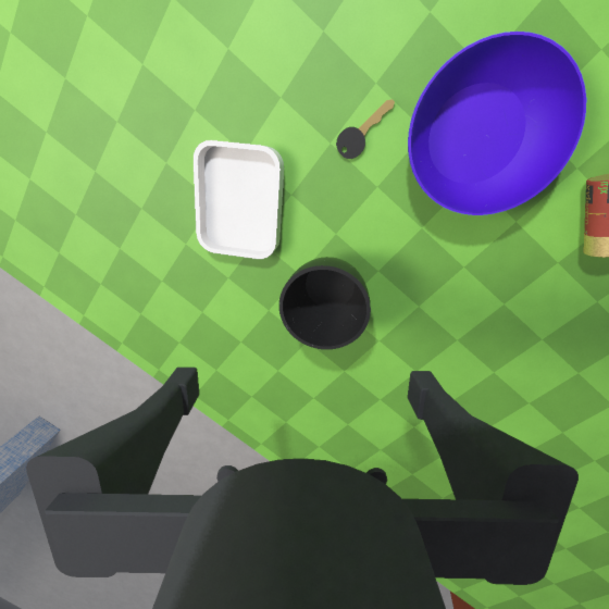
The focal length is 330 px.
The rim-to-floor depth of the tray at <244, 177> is 0.012 metres.
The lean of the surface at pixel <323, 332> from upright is 6 deg.
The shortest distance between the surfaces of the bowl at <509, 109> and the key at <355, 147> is 0.020 metres.
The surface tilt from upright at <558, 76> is 18 deg.
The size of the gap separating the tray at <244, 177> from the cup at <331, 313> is 0.027 metres.
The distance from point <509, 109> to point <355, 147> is 0.100 metres.
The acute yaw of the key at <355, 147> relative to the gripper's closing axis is 35 deg.
